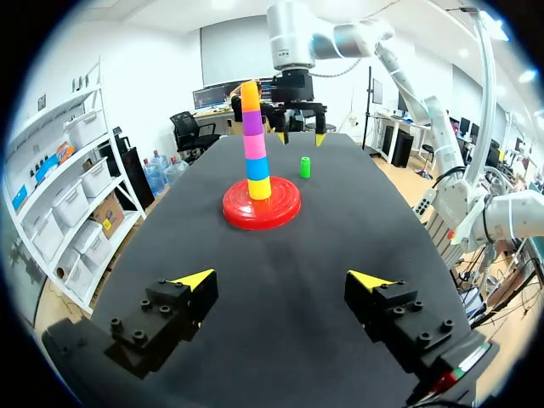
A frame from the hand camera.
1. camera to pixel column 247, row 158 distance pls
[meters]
roughly 0.328 m
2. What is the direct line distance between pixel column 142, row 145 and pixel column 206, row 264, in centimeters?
roughly 243.4 cm
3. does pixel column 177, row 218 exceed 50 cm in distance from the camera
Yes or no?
no
